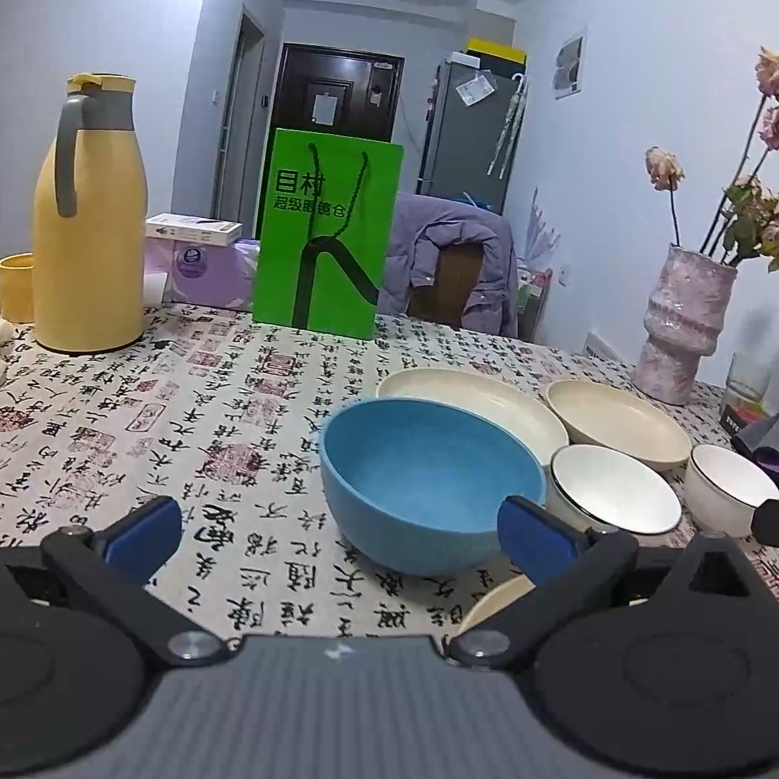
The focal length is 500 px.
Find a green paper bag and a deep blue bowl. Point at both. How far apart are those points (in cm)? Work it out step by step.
Green paper bag: pixel (330, 201), depth ≈ 63.5 cm
Deep blue bowl: pixel (418, 476), depth ≈ 37.0 cm
Difference across the image ≈ 31.9 cm
Depth difference = 63.5 − 37.0 = 26.5 cm
Straight-line distance = √(difference across the image² + depth difference²) = √(31.9² + 26.5²) = 41.5 cm
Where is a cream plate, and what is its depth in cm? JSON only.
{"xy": [599, 413], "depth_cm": 58.8}
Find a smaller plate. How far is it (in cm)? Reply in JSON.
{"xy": [503, 405], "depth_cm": 54.7}
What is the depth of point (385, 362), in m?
0.636
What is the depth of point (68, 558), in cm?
7.8
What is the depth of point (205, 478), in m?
0.366
